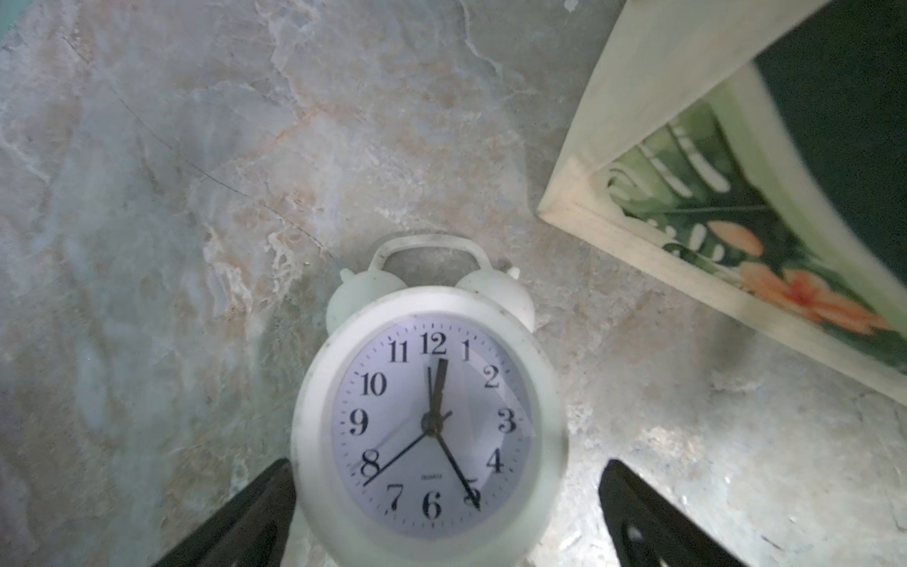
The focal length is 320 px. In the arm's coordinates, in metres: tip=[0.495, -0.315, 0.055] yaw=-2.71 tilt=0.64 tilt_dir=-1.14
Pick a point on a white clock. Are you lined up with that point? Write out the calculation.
White clock: pixel (431, 422)
Going straight down, the gripper lands at: (447, 466)
Gap right in the image ≈ -0.005 m
Gap up in the image ≈ 0.012 m
Image right, in the arm's axes = (cos(yaw), sin(yaw)) = (cos(-2.71), sin(-2.71)) = (-0.908, -0.418)
Image up, in the arm's axes = (-sin(yaw), cos(yaw)) = (0.418, -0.908)
Move = gap right × image right + gap up × image up = -0.005 × (-0.908, -0.418) + 0.012 × (0.418, -0.908) = (0.010, -0.009) m
New position = tip + move = (0.495, -0.315) + (0.010, -0.009) = (0.505, -0.324) m
Length of the move = √(0.010² + (-0.009)²) = 0.013 m
Lined up (within 0.02 m)? 0.013 < 0.02, so yes
